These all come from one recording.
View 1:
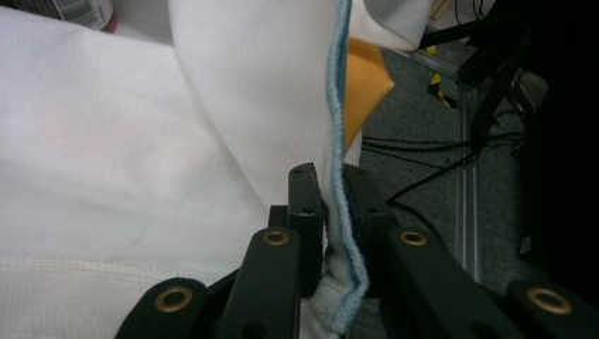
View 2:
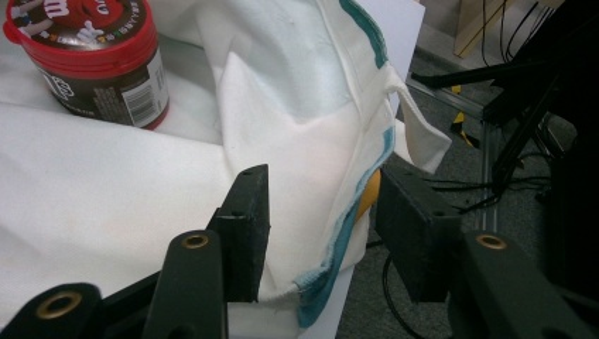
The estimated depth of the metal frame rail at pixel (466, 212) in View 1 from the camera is 38.0 in.
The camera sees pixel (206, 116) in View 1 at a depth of 4.5 in.
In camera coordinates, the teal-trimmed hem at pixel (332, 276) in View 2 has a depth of 4.8 in.
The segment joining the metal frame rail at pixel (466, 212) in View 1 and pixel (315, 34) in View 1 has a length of 40.1 in.
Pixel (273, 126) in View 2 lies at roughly 7.5 in from the camera.
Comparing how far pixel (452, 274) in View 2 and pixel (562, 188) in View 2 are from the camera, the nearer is pixel (452, 274) in View 2.
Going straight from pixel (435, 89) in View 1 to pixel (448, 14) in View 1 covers 18.1 in.
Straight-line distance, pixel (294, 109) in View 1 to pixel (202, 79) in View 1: 1.4 in.
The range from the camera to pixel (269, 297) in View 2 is 5.9 in.
